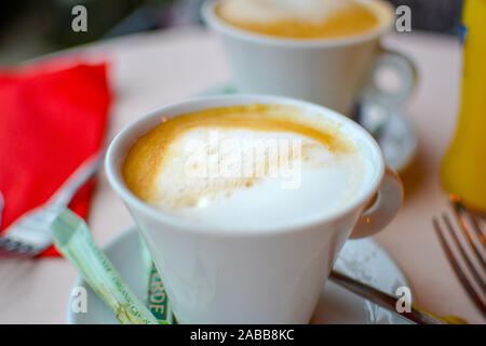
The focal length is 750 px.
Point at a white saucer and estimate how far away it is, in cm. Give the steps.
Pixel: (326, 308)
Endpoints: (77, 279), (407, 285)
Apparent size = √((407 - 77)² + (285 - 279)²) = 330 px
True size ≈ 13.8 cm
Depth = focal length × true size / apparent size = 750 × 13.8 / 330 = 31.4 cm
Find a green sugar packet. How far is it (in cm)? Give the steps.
Pixel: (98, 269)
Endpoints: (56, 217), (143, 323)
Apparent size = √((143 - 56)² + (323 - 217)²) = 137 px
True size ≈ 5.4 cm
Depth = focal length × true size / apparent size = 750 × 5.4 / 137 = 29.6 cm
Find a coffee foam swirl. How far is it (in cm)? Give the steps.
Pixel: (243, 165)
Endpoints: (122, 168), (360, 163)
Apparent size = √((360 - 122)² + (168 - 163)²) = 238 px
True size ≈ 8.8 cm
Depth = focal length × true size / apparent size = 750 × 8.8 / 238 = 27.7 cm
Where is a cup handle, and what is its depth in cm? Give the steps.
Pixel: (380, 207)
Endpoints: (362, 237), (399, 177)
Apparent size = √((399 - 362)² + (237 - 177)²) = 70 px
True size ≈ 2.8 cm
Depth = focal length × true size / apparent size = 750 × 2.8 / 70 = 30.0 cm
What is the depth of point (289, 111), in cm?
31.6
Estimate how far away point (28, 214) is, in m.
0.359
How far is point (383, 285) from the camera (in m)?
0.305
